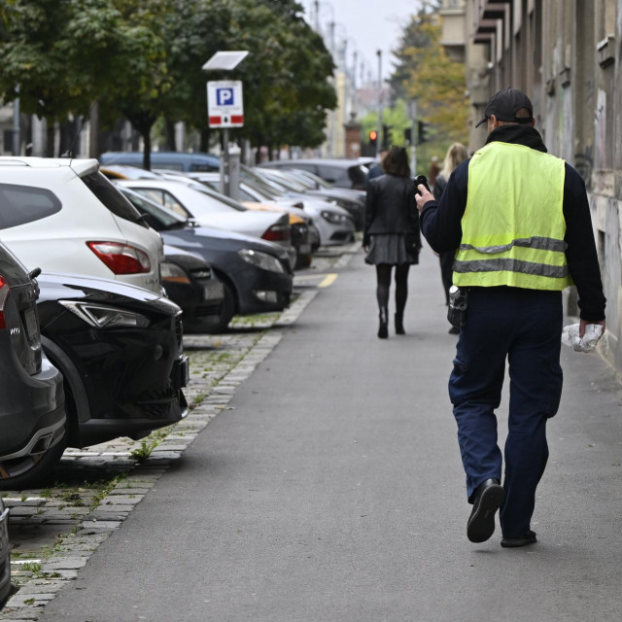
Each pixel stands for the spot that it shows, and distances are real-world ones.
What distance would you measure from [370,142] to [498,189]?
61.7 metres

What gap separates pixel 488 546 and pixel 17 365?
202cm

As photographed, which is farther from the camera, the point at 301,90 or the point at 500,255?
the point at 301,90

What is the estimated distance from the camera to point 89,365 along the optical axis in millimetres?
7414

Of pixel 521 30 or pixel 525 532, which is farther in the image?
pixel 521 30

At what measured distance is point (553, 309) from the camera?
6012 mm

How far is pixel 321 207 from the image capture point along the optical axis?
29812 mm

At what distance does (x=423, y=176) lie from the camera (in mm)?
6348

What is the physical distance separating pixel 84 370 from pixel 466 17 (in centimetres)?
4126

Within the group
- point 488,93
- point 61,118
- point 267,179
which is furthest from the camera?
point 488,93

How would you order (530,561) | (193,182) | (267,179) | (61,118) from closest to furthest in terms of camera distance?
1. (530,561)
2. (193,182)
3. (61,118)
4. (267,179)

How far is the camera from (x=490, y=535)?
5898mm

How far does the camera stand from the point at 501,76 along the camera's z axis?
3456cm

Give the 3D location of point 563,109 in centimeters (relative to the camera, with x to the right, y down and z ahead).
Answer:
(290, -232, 1734)

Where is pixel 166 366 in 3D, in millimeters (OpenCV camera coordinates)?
(-743, 288, 7773)

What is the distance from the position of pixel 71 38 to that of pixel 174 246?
8970mm

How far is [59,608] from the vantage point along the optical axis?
17.1 feet

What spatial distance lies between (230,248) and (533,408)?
31.7 feet

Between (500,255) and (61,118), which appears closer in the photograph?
(500,255)

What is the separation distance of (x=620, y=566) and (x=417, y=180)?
1841 mm

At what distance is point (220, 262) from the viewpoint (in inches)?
607

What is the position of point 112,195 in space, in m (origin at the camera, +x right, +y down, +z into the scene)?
(-1.36, -0.79, 10.30)

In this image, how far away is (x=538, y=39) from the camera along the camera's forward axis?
2352 centimetres
